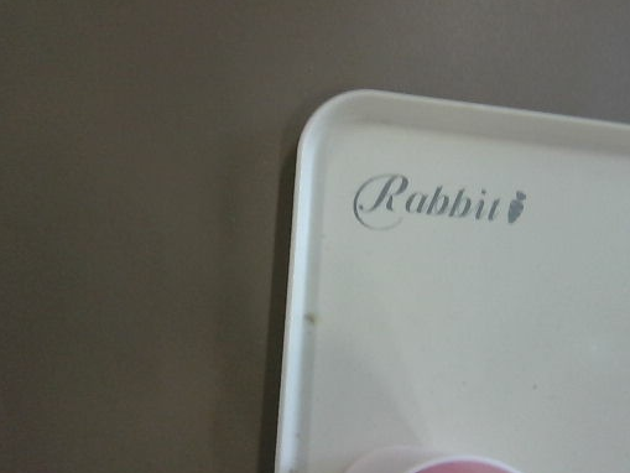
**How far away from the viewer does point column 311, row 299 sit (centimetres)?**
I'd estimate 27.3 cm.

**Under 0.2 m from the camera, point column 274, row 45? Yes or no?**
no

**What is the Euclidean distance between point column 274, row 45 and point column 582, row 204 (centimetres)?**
That's roughly 17.6 cm.

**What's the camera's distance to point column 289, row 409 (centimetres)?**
I'd estimate 26.5 cm.

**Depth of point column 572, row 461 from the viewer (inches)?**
11.0 in from the camera.

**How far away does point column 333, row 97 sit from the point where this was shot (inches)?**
About 10.9 in from the camera.

